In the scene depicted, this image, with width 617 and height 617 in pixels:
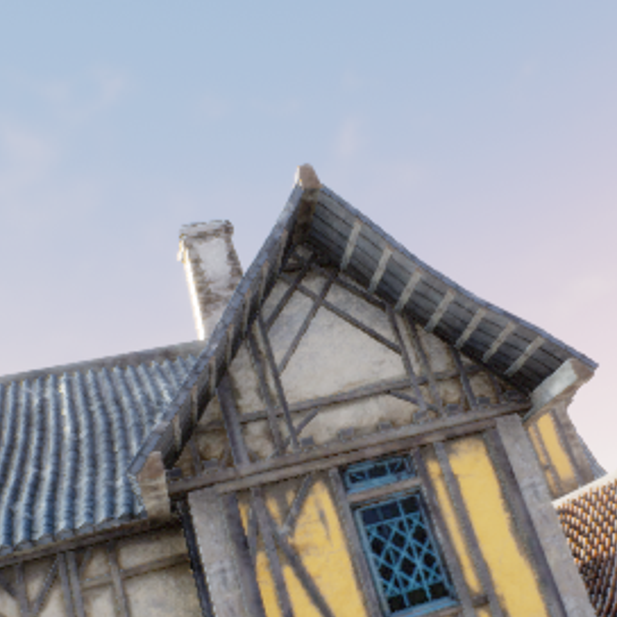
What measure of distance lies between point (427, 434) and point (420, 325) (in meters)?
1.43

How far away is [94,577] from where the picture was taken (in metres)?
7.97

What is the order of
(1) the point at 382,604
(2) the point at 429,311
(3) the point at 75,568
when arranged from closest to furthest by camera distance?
1. (1) the point at 382,604
2. (3) the point at 75,568
3. (2) the point at 429,311

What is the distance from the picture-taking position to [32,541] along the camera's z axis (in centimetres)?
756

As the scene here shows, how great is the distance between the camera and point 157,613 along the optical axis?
310 inches

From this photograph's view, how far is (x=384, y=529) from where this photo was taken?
777 centimetres

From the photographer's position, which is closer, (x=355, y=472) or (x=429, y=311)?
(x=355, y=472)

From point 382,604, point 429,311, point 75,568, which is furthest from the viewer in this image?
point 429,311

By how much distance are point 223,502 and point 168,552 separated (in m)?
1.16

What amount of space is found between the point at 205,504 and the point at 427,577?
255cm

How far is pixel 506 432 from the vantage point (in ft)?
28.0

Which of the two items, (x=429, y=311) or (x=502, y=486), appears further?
(x=429, y=311)

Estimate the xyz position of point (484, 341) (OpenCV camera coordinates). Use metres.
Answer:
(2.13, 0.43, 8.59)

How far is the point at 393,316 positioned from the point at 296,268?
1340 millimetres

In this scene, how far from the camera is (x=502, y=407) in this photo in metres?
8.58

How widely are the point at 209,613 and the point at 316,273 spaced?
420 centimetres

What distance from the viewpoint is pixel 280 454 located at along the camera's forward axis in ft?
26.0

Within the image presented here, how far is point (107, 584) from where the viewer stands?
7.95 metres

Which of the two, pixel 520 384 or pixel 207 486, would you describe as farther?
pixel 520 384

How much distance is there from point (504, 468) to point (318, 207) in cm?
375

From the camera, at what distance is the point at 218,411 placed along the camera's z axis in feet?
26.7

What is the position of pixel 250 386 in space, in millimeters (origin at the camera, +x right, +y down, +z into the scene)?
(-637, 938, 8324)

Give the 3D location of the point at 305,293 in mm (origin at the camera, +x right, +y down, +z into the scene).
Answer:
(-11, -129, 8981)
